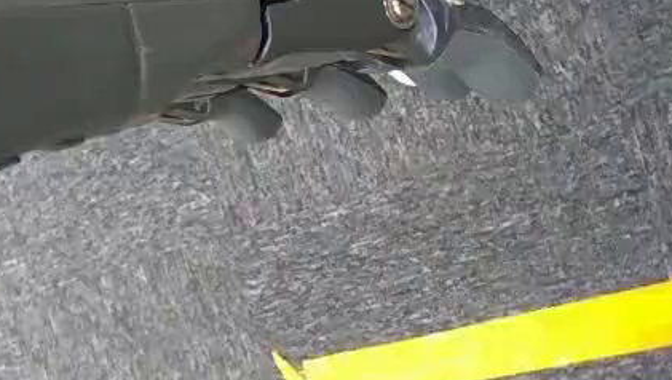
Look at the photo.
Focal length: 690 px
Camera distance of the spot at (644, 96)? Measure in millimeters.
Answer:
612 millimeters
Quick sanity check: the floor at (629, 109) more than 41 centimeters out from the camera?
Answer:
Yep
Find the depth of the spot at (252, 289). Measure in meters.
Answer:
0.862 meters
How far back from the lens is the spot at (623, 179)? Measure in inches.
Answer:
24.6 inches
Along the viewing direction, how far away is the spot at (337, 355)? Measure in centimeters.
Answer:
80.3 centimeters
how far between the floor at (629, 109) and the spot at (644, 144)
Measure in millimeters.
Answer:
34 millimeters
